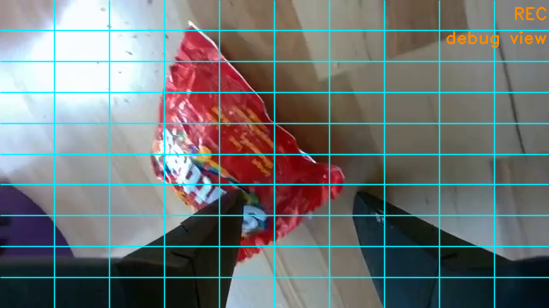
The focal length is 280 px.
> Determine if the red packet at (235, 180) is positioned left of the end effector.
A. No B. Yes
B
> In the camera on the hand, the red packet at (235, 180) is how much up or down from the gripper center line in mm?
11 millimetres up
